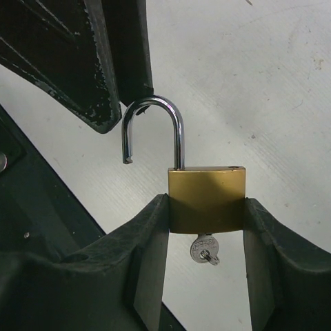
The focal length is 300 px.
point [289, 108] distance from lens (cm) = 36
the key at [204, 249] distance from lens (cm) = 17
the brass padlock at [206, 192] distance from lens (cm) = 14
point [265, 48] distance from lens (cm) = 38
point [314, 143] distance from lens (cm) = 35
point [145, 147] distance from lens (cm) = 40
